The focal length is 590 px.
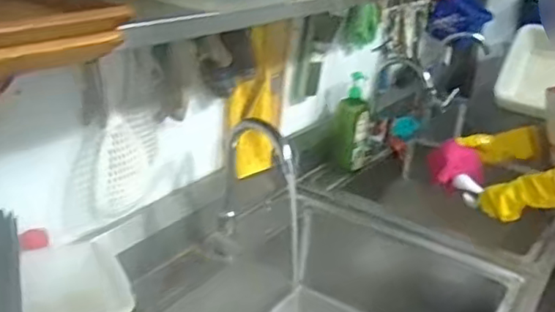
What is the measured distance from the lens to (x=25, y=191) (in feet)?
2.928

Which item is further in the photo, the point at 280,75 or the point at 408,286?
the point at 408,286

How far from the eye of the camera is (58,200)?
0.935m

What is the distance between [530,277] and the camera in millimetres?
1204

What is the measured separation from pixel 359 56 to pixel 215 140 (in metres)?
0.595

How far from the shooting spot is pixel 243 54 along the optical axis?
1.151 meters

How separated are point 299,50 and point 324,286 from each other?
67.8cm

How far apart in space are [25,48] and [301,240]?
3.544 feet

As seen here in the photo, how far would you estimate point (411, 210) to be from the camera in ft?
5.921

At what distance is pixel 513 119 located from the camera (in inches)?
81.11

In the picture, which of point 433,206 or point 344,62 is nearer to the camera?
point 344,62

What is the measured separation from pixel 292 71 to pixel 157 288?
587mm

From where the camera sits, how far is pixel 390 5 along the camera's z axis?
5.550 feet

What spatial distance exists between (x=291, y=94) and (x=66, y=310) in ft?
2.501

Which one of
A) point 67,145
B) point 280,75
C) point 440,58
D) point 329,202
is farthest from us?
point 440,58

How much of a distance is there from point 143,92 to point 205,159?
263 millimetres

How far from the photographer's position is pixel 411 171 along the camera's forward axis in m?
1.792

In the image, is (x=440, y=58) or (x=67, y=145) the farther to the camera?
(x=440, y=58)

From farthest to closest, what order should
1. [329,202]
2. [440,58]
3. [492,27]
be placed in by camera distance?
[492,27]
[440,58]
[329,202]

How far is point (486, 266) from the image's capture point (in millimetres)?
1231

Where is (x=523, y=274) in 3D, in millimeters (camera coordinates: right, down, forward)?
(509, 244, 1212)

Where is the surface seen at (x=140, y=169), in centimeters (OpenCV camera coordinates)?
(-23.5, 2.3, 100.3)

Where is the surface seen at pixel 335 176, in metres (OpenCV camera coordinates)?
(0.156, 0.056, 1.573)
